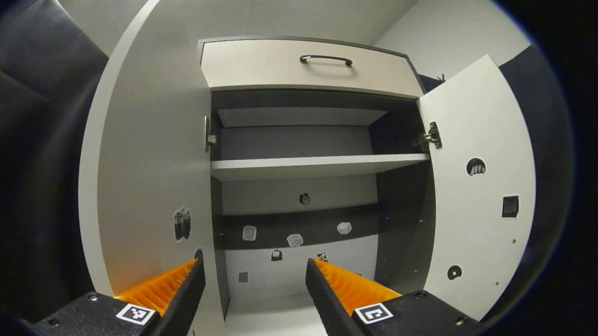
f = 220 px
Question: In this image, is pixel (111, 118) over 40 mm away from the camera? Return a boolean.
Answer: True

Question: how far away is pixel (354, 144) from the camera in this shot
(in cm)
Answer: About 66.2 cm.

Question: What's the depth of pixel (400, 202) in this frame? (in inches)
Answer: About 21.3 in.

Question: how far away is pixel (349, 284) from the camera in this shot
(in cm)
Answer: About 10.0 cm.

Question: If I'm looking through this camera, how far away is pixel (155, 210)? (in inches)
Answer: About 5.2 in.

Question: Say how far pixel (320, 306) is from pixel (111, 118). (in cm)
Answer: About 17.6 cm.

